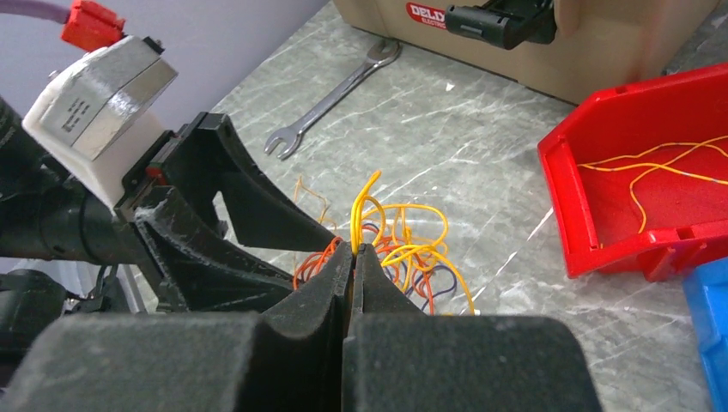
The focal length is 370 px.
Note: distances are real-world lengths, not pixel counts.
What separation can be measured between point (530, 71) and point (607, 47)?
0.089m

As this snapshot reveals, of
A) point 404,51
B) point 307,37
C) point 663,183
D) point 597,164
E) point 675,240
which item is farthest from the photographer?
point 307,37

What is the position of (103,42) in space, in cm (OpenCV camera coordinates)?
(-11.6, -7.0, 16.1)

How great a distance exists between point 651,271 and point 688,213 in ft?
0.244

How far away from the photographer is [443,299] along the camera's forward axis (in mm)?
315

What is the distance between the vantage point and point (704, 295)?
208 millimetres

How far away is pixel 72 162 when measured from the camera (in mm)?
157

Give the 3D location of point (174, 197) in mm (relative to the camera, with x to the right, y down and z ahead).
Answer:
(-94, -3, 177)

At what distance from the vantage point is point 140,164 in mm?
184

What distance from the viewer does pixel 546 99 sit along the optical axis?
14.71 inches

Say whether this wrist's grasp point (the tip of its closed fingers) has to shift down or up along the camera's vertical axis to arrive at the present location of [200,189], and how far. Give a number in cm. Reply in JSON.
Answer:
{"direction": "up", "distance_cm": 2.8}

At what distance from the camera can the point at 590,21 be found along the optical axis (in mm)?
261

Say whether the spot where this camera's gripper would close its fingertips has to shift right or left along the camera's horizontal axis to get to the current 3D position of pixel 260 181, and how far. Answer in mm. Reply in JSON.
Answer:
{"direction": "left", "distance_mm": 66}

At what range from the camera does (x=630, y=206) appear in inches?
11.52

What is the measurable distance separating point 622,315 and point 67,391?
0.316m

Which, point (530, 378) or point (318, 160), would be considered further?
point (318, 160)

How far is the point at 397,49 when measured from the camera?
1.604 ft

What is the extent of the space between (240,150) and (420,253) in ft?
0.594

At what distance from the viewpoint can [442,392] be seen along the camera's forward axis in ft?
0.095

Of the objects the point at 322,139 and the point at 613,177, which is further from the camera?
the point at 322,139

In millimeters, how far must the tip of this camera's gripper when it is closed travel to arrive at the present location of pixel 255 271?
86

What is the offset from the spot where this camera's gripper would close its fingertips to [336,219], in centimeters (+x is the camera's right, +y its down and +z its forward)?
(-3.0, -0.3, 24.8)

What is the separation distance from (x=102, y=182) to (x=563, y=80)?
35.3cm

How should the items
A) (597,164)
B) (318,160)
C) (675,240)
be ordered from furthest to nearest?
(318,160), (597,164), (675,240)

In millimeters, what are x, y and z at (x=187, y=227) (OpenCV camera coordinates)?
(-90, 12, 182)

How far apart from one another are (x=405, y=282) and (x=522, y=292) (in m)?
0.095

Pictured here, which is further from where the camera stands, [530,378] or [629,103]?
[629,103]
